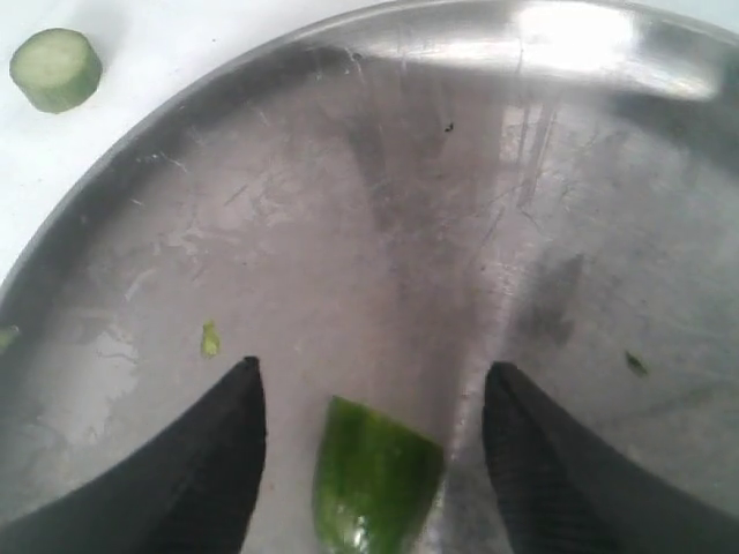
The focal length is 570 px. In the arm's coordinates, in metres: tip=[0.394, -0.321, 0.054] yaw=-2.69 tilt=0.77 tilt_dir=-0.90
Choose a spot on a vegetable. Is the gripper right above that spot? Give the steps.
Vegetable: pixel (377, 480)
Spot straight below the gripper: (391, 413)
Error right in the image ~ -0.003 m
Error up in the image ~ -0.015 m
Image right, in the arm's axes = (cos(yaw), sin(yaw)) = (cos(-2.69), sin(-2.69)) = (-0.900, -0.436)
Image up, in the arm's axes = (-sin(yaw), cos(yaw)) = (0.436, -0.900)
Move = error right * image right + error up * image up = -0.003 * (-0.900, -0.436) + (-0.015) * (0.436, -0.900) = (-0.004, 0.015) m
Goal = tip + move = (0.394, -0.321) + (-0.004, 0.015) = (0.390, -0.306) m
Length of the move = sqrt((-0.004)**2 + 0.015**2) = 0.016 m
Lined up (within 0.02 m)? 0.016 < 0.02, so yes
